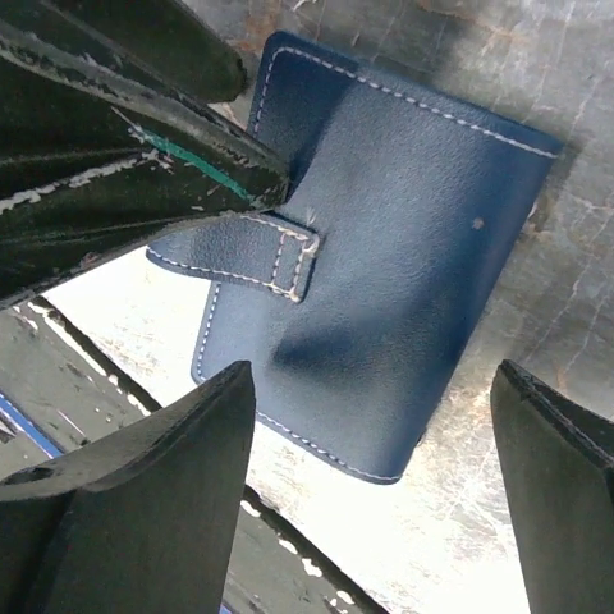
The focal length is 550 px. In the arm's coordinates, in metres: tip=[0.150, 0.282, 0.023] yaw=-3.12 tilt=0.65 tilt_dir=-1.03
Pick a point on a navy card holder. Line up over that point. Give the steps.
Navy card holder: at (352, 275)
Where the gripper would land: (372, 371)
Offset right in the picture ≈ -0.005 m
Offset up in the picture ≈ 0.026 m
Picture right, in the arm's axes = (cos(yaw), sin(yaw)) = (cos(-3.12), sin(-3.12)) = (-1.000, -0.022)
Picture up, in the arm's axes = (-sin(yaw), cos(yaw)) = (0.022, -1.000)
Move = offset right × picture right + offset up × picture up = -0.005 × (-1.000, -0.022) + 0.026 × (0.022, -1.000) = (0.006, -0.026) m
Target = tip + move = (0.150, 0.282) + (0.006, -0.026) = (0.156, 0.256) m
Distance to move = √(0.006² + (-0.026)²) = 0.027 m
Lined up before the move (within 0.02 m)? 0.027 ≥ 0.02, so no
